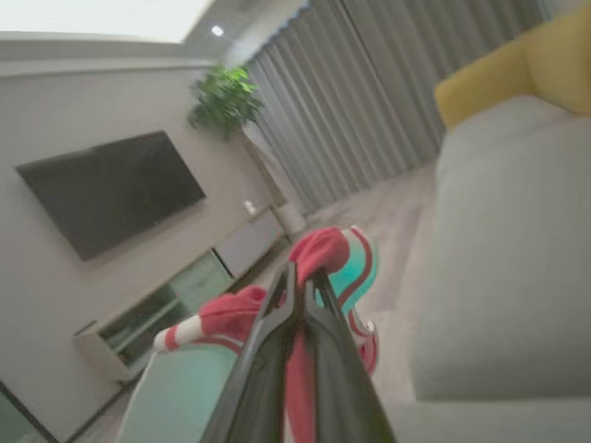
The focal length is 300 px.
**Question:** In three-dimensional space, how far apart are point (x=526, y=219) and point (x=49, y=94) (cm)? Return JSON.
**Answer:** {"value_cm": 299}

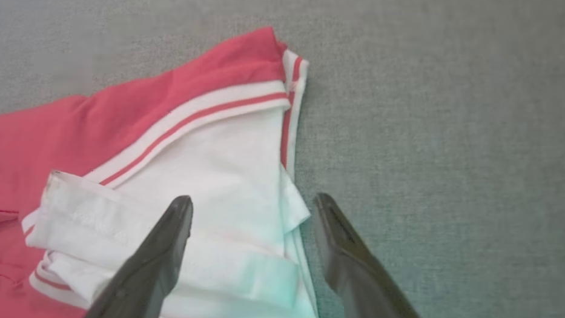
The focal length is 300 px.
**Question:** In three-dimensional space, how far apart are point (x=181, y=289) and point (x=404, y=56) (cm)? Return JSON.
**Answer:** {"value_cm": 17}

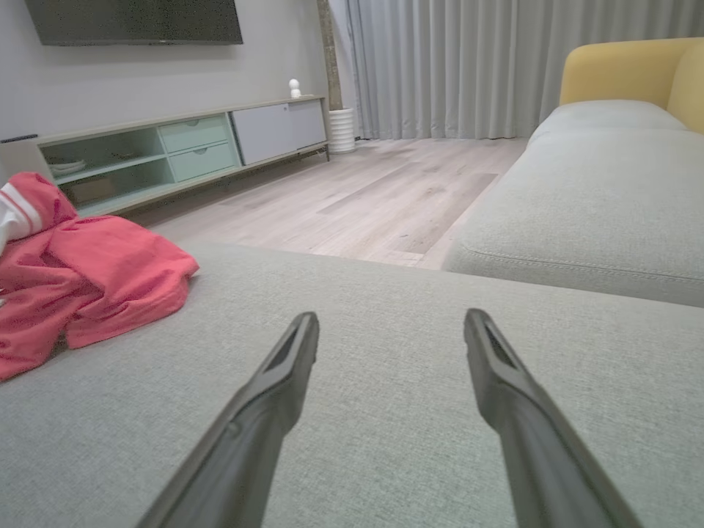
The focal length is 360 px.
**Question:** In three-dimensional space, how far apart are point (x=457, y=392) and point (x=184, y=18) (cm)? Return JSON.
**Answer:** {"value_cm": 277}

